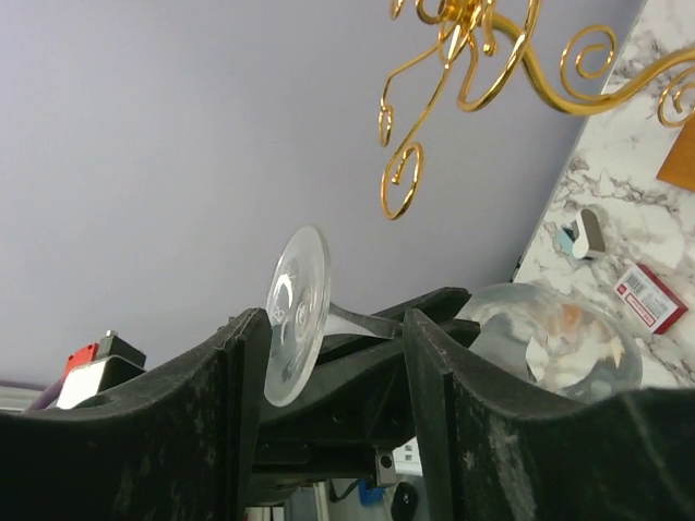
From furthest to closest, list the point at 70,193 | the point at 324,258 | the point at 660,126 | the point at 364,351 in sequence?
the point at 70,193, the point at 660,126, the point at 364,351, the point at 324,258

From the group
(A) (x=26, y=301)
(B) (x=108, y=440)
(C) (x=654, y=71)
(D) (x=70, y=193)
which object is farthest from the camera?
(A) (x=26, y=301)

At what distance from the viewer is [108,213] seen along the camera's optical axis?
1.883ft

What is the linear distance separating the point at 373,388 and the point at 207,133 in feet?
1.500

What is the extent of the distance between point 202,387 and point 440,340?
0.058 metres

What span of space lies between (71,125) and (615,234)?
2.190 feet

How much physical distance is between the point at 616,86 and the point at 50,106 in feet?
2.274

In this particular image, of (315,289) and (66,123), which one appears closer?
(315,289)

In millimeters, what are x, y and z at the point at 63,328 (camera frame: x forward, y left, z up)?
(645, 431, -104)

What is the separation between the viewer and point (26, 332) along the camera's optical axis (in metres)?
0.640

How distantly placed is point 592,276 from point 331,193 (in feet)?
1.168

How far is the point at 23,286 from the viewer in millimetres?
604

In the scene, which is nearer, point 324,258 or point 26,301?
point 324,258

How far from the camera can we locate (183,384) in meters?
0.080

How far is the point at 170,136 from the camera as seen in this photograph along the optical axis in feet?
1.779

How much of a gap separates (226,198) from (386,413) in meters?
0.457

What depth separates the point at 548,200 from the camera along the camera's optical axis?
2.141 ft

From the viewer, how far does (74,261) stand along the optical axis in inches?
23.53

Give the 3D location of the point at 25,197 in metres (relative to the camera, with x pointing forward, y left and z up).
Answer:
(0.550, 0.416, 0.081)

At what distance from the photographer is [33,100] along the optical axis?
0.504 m

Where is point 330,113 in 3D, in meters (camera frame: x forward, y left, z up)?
(0.558, 0.023, 0.191)

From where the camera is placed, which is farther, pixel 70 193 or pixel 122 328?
pixel 122 328

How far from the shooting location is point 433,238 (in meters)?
0.665
